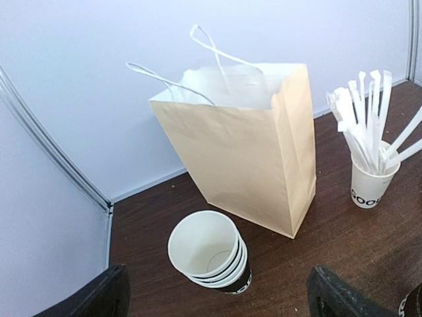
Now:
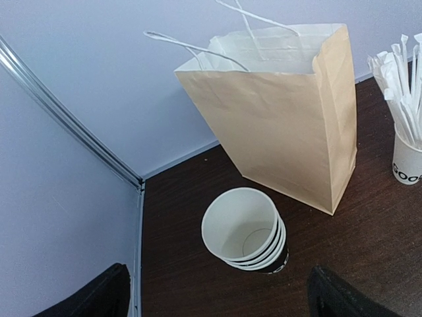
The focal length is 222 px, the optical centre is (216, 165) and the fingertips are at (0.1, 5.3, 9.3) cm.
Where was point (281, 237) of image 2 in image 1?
[242, 256]
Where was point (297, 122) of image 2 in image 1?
[258, 152]
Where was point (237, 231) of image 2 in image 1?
[202, 252]
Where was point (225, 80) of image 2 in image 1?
[194, 112]
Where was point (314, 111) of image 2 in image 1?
[272, 142]
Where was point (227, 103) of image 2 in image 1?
[195, 132]
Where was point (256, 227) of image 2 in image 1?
[219, 249]
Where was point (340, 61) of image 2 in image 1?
[299, 97]
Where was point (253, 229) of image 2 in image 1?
[217, 251]
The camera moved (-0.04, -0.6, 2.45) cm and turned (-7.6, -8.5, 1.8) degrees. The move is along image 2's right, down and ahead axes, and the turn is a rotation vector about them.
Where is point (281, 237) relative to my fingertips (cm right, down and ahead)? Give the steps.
Match in image 1: (242, 256)
Lens distortion: too large to triangulate
Estimated depth: about 24.6 cm
Right of the camera: about 7.6 cm
Down from the camera: about 8.5 cm
From the fingertips = (right, down, depth) - fingertips = (7.6, 8.5, 24.6) - (0.1, 5.3, 9.3) = (7.5, 3.2, 15.3) cm
Between the fingers? no
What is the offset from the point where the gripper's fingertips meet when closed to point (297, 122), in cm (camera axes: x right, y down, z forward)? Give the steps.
Match in image 1: (258, 152)
Lens distortion: small
Without the rotation = (258, 152) rotated by (7.6, 8.5, -1.8) degrees = (294, 119)
Parallax in x = 294 - 297 = -3 px, too small to triangulate
Estimated depth: about 21.6 cm
Right of the camera: about 8.3 cm
Down from the camera: about -4.4 cm
From the fingertips = (right, down, depth) - fingertips = (8.3, -4.4, 21.6) - (0.1, 5.3, 9.3) = (8.2, -9.7, 12.3) cm
Between the fingers? no
